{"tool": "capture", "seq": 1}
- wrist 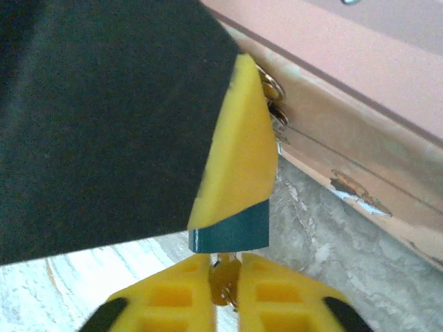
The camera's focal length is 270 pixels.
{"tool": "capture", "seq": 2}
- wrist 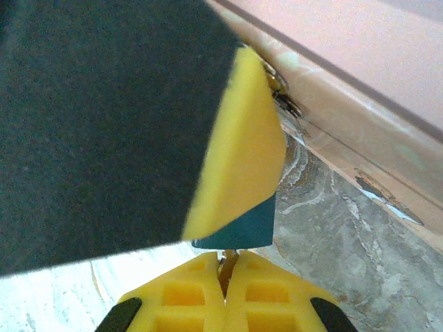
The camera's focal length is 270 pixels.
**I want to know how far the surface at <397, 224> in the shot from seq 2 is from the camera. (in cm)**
10.8 cm

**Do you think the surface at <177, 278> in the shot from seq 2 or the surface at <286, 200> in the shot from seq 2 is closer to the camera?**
the surface at <177, 278> in the shot from seq 2

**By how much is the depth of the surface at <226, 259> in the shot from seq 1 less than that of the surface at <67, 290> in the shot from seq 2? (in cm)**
8.0 cm

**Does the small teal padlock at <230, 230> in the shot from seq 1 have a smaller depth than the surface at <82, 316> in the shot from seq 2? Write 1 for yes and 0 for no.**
1

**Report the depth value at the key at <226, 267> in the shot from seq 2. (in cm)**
8.1 cm

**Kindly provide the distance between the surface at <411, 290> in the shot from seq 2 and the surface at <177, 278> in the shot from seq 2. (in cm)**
9.0 cm

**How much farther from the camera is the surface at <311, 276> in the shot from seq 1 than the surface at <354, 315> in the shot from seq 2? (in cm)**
2.1 cm

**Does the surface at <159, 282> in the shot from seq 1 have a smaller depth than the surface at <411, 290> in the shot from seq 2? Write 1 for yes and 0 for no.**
1

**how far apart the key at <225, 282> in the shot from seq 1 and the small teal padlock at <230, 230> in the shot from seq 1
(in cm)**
1.6 cm

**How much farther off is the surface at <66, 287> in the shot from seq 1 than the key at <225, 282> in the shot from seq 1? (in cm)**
7.1 cm

